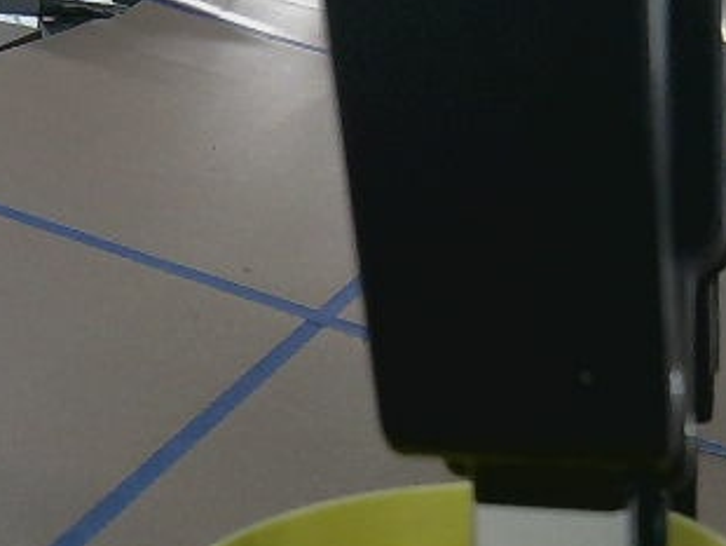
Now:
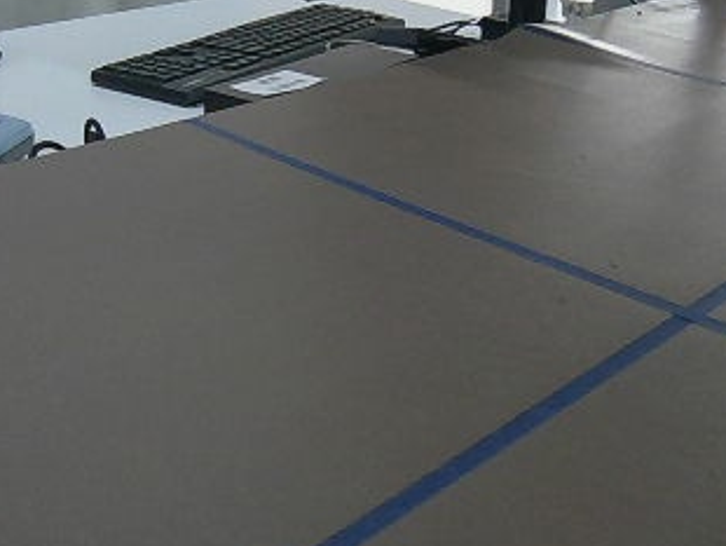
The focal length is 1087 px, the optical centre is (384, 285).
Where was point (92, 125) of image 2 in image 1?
out of view
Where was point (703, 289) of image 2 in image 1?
[334, 288]
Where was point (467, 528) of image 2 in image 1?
out of view
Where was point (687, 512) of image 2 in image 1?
hidden
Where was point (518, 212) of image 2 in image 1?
[150, 216]
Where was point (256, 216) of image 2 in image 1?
out of view
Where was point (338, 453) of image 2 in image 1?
out of view
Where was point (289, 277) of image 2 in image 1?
out of view
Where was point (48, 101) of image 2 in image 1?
out of view
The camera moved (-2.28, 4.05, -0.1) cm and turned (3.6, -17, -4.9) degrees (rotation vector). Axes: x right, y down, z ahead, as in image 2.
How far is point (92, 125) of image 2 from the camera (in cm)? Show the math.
Match in image 1: out of view, so can't triangulate
Estimated depth ≈ 78.4 cm
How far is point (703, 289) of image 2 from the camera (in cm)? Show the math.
Match in image 1: (334, 288)
Lens distortion: small
Without the rotation = (334, 288) rotated by (-3.6, 17, 4.9) degrees = (659, 368)
Shift in y = 368 − 289 = 79 px
Pixels from centre = 368 − 285 = 83 px
Depth = (focal length × move down − pixels from centre × move ahead) ÷ shift = (1087 × 4.05 − 83 × (-0.1)) ÷ 79 = (4402.35 − (-8.3)) ÷ 79 = 4410.65 ÷ 79 = 55.8 cm
